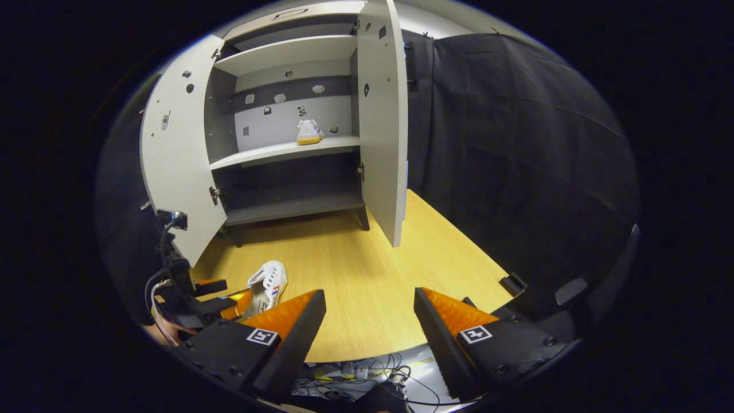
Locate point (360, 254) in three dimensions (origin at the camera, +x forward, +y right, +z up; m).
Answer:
(0.524, -0.017, -0.147)

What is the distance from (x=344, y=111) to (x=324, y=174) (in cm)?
32.2

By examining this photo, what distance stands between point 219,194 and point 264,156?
21.3cm

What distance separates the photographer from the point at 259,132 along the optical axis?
1.973ft

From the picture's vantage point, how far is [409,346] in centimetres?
25.9

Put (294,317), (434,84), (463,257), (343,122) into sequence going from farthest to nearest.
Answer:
1. (434,84)
2. (343,122)
3. (463,257)
4. (294,317)

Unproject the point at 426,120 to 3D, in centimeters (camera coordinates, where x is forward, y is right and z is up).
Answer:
(104.1, 39.7, 68.2)

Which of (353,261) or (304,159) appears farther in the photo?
(304,159)

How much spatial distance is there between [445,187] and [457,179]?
13.1 centimetres

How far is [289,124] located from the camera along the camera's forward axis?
0.623 metres

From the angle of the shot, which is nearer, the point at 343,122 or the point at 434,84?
the point at 343,122

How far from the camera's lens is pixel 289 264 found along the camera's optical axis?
0.479 m

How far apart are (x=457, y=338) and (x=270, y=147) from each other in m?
0.659

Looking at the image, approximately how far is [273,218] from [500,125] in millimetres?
1081

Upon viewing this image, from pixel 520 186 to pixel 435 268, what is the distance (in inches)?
26.14

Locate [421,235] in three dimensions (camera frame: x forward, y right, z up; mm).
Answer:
(610, 188, -97)

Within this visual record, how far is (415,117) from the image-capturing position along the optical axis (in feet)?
3.277

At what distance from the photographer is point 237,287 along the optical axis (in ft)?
1.221

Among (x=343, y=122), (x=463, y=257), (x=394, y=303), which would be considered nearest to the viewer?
(x=394, y=303)

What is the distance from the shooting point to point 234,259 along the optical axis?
472 mm

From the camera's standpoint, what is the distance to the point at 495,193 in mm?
799

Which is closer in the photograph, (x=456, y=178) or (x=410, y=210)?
(x=410, y=210)

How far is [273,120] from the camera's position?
59.3cm
